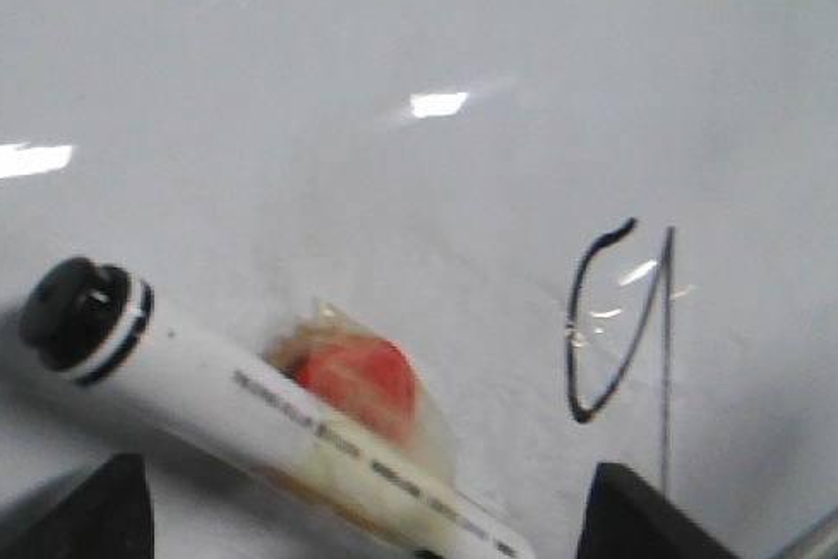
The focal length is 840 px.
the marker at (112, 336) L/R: Left
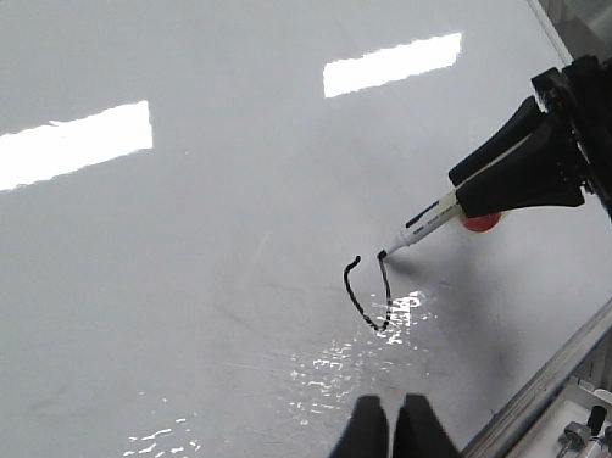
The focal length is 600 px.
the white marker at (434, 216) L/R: Right
